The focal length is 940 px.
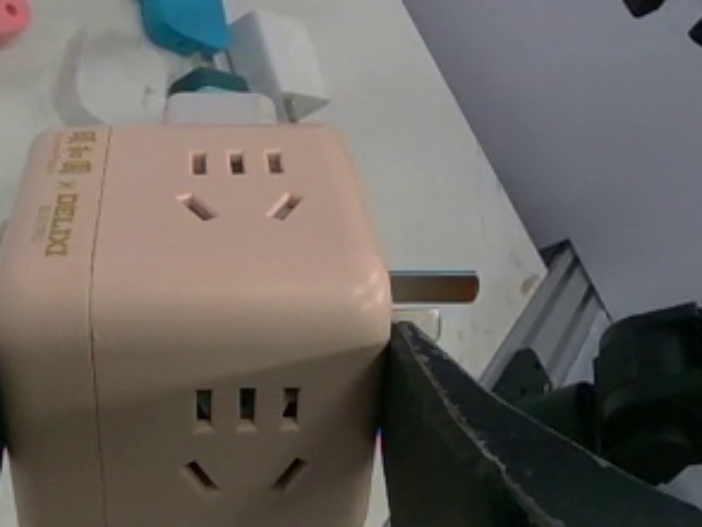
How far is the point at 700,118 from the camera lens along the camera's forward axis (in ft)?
2.64

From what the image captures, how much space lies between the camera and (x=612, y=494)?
0.09 meters

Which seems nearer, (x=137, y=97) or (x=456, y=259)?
(x=137, y=97)

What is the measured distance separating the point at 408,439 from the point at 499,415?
0.052 ft

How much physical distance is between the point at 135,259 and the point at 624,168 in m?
0.77

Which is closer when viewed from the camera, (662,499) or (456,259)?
(662,499)

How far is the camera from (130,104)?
436 millimetres

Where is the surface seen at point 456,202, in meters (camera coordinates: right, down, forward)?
(0.081, -0.049, 0.739)

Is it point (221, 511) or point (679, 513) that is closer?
point (679, 513)

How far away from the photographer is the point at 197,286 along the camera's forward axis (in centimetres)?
12.6

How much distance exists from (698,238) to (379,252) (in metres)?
0.76

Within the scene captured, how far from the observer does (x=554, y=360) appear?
2.511 ft

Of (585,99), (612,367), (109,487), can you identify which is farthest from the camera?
(585,99)

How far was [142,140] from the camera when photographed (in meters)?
0.15

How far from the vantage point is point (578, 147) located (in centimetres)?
85.1

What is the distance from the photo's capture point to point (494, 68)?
853 millimetres

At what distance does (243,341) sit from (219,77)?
0.38m

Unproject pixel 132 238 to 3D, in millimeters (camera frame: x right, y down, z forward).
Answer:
(-31, -4, 131)

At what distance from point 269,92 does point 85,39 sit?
0.12m

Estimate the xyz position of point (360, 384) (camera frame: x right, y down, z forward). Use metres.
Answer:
(0.001, 0.017, 0.134)

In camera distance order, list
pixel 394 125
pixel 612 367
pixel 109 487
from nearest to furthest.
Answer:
pixel 109 487 < pixel 612 367 < pixel 394 125

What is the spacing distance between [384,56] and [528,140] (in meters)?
0.20

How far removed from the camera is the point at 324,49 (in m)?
0.65
